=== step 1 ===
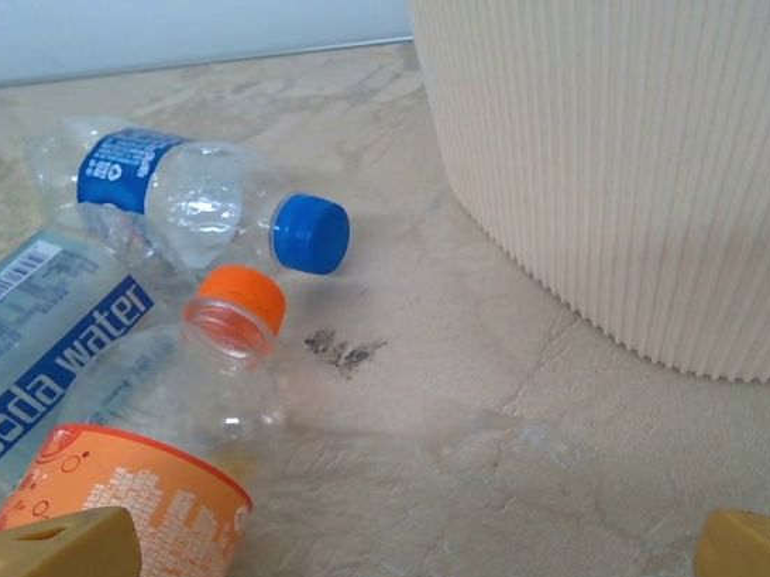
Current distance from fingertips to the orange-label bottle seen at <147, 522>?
about 6.9 cm
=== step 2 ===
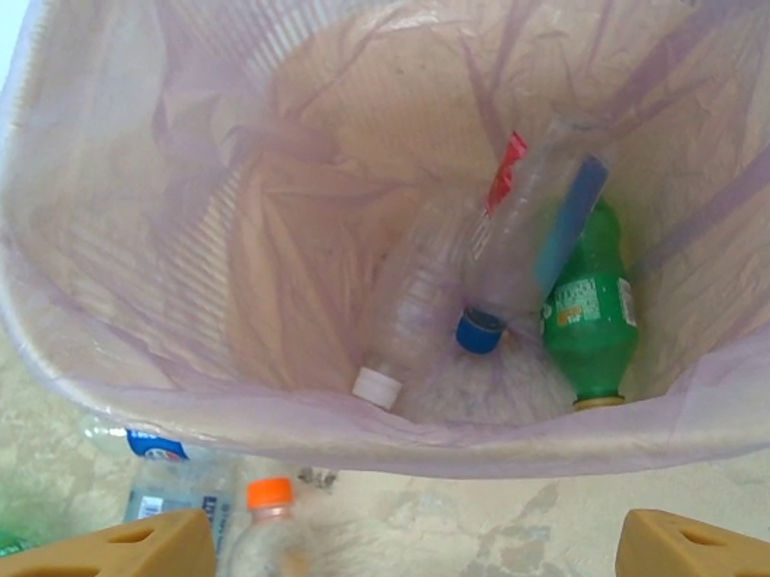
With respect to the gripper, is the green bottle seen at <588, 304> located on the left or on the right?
right
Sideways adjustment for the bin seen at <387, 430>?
0.6 cm to the left
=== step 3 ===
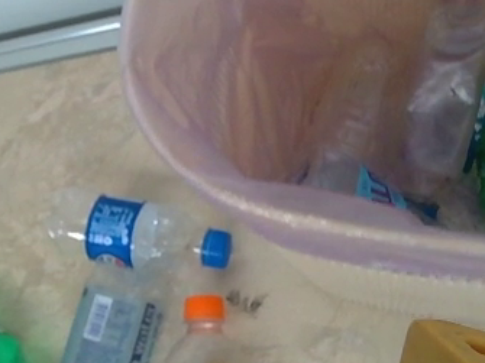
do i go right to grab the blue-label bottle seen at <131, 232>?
no
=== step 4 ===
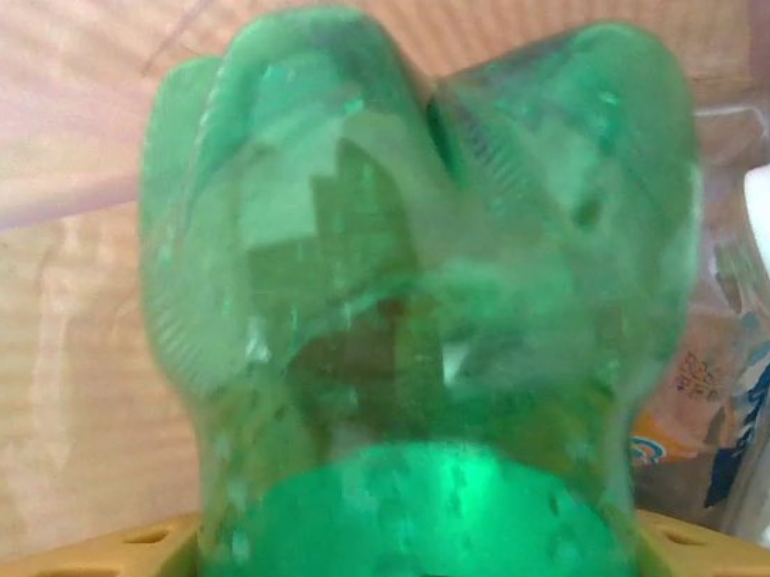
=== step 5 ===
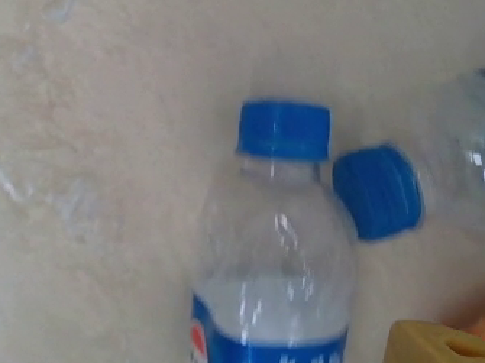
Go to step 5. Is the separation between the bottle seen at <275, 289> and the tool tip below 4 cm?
no
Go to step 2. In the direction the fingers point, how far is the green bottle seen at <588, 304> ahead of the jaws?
about 25.8 cm
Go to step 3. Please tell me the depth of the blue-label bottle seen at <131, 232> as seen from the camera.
about 45.0 cm
